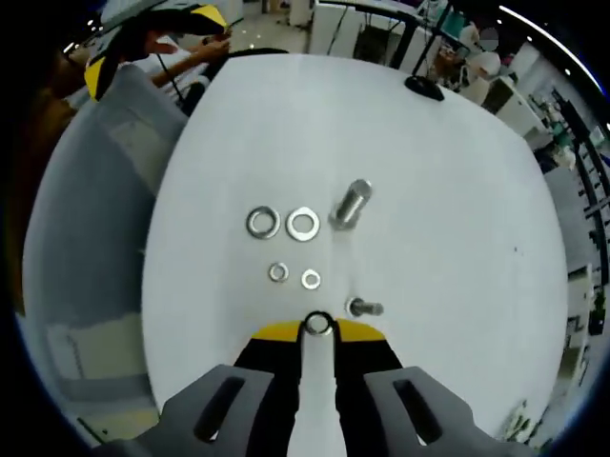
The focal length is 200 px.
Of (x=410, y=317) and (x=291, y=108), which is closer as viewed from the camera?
(x=410, y=317)

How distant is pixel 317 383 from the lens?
0.160 m

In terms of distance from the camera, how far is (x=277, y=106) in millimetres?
263

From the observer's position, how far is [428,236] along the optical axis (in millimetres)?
218

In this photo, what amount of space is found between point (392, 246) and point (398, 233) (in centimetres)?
1.8

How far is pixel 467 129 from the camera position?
315mm

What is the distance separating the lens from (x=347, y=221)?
0.196 meters

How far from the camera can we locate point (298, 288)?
7.38 inches

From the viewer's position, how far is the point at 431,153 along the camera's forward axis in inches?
10.35

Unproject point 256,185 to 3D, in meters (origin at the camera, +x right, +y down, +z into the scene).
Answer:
(-0.062, -0.053, 0.217)

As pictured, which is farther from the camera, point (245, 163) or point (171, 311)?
point (245, 163)

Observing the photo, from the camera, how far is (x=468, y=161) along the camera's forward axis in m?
0.275

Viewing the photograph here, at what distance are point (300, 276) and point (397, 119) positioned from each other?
0.292 metres

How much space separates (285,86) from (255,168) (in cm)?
19.0

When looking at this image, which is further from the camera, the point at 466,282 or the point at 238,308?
the point at 466,282

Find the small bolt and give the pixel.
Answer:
(364, 307)

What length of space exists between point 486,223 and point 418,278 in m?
0.180

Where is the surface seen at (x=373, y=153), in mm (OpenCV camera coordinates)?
(81, -105, 247)
